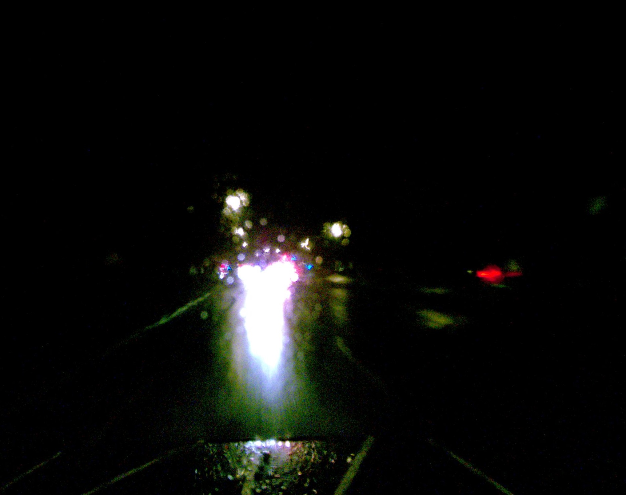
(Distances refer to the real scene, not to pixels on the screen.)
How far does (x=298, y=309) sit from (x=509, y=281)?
11027mm

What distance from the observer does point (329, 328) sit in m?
9.12

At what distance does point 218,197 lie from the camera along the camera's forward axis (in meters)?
19.0

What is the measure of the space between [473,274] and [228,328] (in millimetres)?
15412

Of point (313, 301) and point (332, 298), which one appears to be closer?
point (313, 301)

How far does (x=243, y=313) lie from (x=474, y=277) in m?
13.6

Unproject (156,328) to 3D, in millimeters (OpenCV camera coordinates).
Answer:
(-4447, 2280, 8724)

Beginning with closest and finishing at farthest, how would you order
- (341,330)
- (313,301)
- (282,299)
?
(341,330), (313,301), (282,299)

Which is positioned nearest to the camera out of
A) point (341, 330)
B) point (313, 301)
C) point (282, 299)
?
point (341, 330)

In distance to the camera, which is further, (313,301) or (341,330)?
(313,301)

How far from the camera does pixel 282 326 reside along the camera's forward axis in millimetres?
9273

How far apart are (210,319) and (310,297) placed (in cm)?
804

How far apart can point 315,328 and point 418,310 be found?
16.3 feet

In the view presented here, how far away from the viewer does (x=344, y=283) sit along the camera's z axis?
25.7 m

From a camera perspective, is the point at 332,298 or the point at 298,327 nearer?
the point at 298,327

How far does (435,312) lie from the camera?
11.6 meters

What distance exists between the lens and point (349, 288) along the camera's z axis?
2186cm

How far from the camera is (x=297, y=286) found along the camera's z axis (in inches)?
1052

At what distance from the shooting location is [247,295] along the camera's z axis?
63.3ft

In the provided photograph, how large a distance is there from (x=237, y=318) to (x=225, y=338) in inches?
133

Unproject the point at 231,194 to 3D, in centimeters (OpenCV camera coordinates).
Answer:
(-486, -313, 1932)

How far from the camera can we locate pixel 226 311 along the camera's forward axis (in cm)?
1298

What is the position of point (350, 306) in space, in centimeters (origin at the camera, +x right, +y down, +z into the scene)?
(146, 239, 1374)
